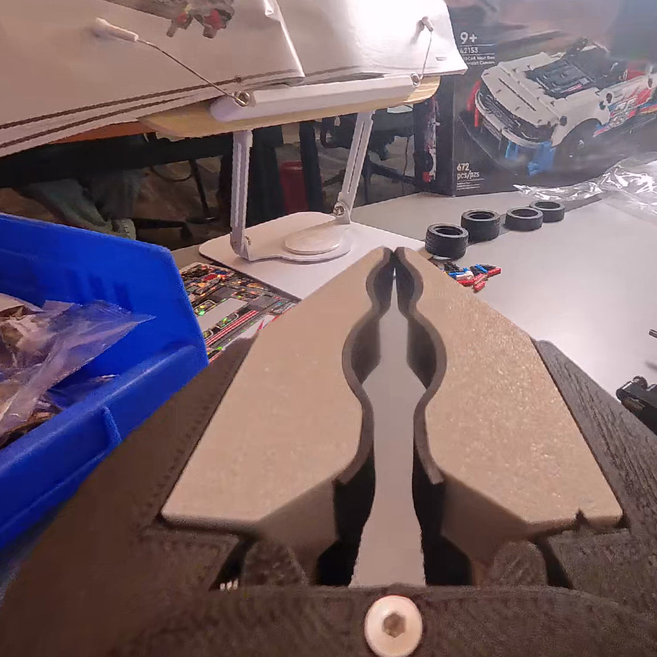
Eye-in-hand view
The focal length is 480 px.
camera to the point at (152,451) distance pls
(Unit: cm) -> 8
Tell me: the point at (235,257) or the point at (246,42), which is nearer the camera? -> point at (246,42)
how far away is the point at (579,404) from the camera in this shot
(Unit: cm) -> 8
Depth of the point at (573,124) from the viewer in cm? -> 61
How long would a straight line from the point at (235,257) to the point at (152,451) be in cm? -> 46
